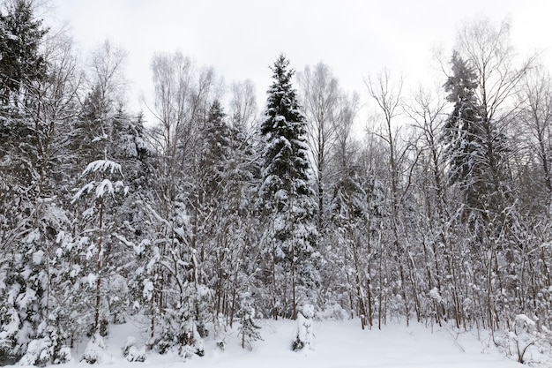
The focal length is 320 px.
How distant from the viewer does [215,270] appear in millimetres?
8930

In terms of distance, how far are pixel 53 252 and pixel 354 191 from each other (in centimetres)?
1198

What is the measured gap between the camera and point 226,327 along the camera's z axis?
7.56m

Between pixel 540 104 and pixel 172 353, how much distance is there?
17.2 meters

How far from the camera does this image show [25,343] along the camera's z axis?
20.9 ft

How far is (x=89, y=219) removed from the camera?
764 cm

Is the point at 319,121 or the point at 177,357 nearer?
the point at 177,357

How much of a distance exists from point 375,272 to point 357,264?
3.07 feet

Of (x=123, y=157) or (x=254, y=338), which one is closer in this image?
(x=254, y=338)

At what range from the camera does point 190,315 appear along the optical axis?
22.3 ft

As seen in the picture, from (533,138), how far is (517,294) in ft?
29.9

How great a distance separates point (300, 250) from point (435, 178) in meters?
4.84

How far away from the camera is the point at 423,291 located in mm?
9586

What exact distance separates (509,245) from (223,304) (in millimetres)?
8335

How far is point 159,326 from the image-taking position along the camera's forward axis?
7328mm

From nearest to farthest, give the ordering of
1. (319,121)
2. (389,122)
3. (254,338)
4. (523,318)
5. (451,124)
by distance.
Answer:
(523,318) < (254,338) < (389,122) < (451,124) < (319,121)

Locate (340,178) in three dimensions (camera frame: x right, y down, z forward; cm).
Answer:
(307, -25, 1496)

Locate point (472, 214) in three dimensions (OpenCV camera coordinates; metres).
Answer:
(8.12, 1.28, 13.09)

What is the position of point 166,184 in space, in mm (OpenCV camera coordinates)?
(-2921, 23, 8414)

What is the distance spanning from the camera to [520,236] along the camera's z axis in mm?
8820

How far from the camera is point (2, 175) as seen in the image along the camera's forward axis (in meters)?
6.95

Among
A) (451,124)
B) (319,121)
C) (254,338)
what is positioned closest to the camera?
(254,338)

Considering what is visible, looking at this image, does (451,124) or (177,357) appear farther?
(451,124)
